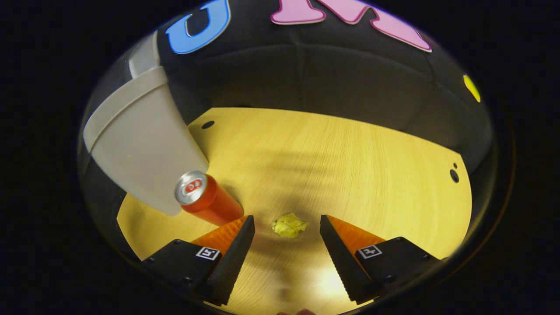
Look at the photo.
Prompt: What's the camera's distance to the point at x=314, y=227 in inches?
Response: 8.1 inches.

Prompt: Depth reading at the point at x=191, y=131 in inches?
Response: 18.7 inches.

Prompt: Does the camera see the point at x=225, y=203 from a shorter distance than the point at x=325, y=216? Reply YES or NO.
Response: NO.

Prompt: Estimate the true distance between the point at x=232, y=79 and the point at x=201, y=188. Report lengths in inches.
Response: 17.4 inches.

Prompt: From where this photo was taken, how far away is the point at x=201, y=188 in inches?
Response: 5.8 inches.

Prompt: How far off is the point at x=249, y=124 from whoever took this picture in inches?
Response: 17.3 inches.

Prompt: How far is the point at x=232, y=79 from me, looking through this camera in inches?
Response: 15.4 inches.

